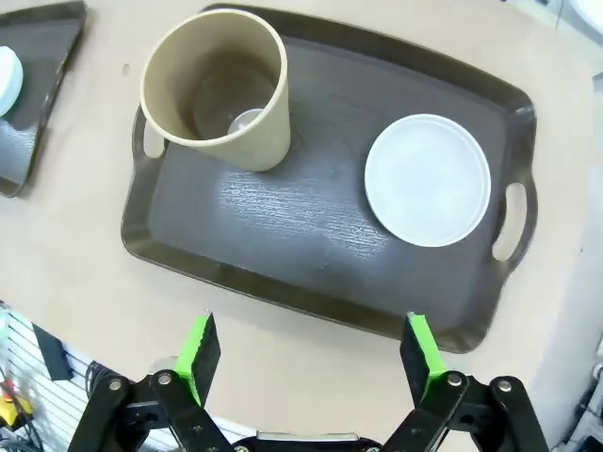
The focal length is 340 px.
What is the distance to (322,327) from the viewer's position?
1.115ft

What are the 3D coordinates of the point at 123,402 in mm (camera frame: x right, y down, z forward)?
(-54, 50, 82)

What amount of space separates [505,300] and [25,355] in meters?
0.850

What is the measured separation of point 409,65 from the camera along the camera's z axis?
1.047 ft

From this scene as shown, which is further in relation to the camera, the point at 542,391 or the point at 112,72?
the point at 542,391

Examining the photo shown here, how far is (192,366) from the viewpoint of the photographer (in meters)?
0.104

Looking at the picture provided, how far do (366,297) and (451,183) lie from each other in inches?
5.62

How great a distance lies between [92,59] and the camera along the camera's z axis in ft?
1.121

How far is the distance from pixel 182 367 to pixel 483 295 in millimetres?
314

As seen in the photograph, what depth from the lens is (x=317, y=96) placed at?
327mm

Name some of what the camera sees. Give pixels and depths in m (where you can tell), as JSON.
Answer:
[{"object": "white bowl", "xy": [429, 180], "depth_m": 0.321}, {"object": "tan tumbler", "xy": [218, 89]}]

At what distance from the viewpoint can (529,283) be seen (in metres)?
0.330

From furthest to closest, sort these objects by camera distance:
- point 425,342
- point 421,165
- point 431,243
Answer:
point 421,165 → point 431,243 → point 425,342

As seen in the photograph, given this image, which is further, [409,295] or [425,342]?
[409,295]

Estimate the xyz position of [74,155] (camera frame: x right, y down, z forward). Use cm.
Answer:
(-28.5, -9.5, 34.6)

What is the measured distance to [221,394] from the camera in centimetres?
34.6

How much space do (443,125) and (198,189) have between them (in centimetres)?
24.5

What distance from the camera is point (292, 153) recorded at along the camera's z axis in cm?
33.0
